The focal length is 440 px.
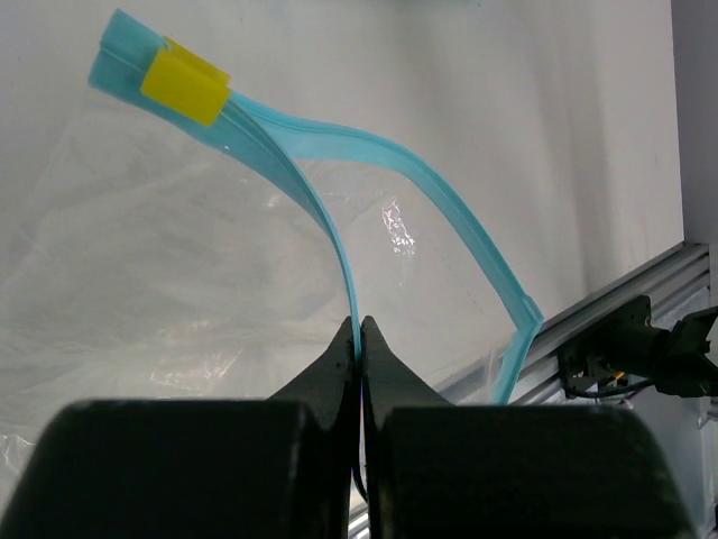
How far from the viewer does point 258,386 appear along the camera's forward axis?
0.314 m

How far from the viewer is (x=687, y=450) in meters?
0.714

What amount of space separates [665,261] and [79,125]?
0.727 metres

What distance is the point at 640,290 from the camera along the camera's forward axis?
0.592m

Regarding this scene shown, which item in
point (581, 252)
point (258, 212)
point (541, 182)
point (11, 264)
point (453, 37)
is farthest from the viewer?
point (581, 252)

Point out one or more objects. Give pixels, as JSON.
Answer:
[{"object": "zipper", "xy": [471, 230]}]

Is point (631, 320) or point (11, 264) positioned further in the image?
point (631, 320)

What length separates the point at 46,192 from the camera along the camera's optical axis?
0.239 metres

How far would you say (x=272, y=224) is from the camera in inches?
12.40

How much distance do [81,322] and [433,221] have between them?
276 millimetres

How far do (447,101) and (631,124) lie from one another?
31.2cm

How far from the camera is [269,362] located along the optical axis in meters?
0.319

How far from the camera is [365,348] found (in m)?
0.111

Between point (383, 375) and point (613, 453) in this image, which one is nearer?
point (613, 453)

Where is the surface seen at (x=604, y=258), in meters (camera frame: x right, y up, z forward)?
(0.304, 0.011, 0.540)

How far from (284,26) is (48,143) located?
168mm

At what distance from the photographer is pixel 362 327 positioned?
5.21 inches

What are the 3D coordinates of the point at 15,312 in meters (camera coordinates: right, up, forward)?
(-0.189, -0.025, 0.234)
